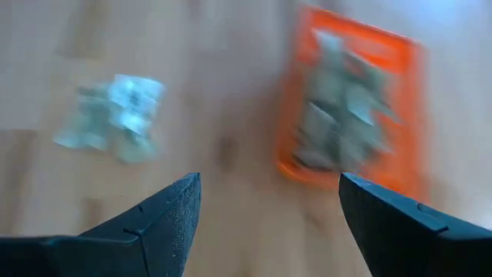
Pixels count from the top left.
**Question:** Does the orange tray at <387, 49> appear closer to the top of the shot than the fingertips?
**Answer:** Yes.

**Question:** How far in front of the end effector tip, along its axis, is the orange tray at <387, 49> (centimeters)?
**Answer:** 15.9 cm.

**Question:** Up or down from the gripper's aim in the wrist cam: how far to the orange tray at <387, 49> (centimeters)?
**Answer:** Up 5.3 cm.

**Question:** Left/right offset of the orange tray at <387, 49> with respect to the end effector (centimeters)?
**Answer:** Right 12.2 cm.

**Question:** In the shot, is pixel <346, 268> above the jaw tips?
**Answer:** No.

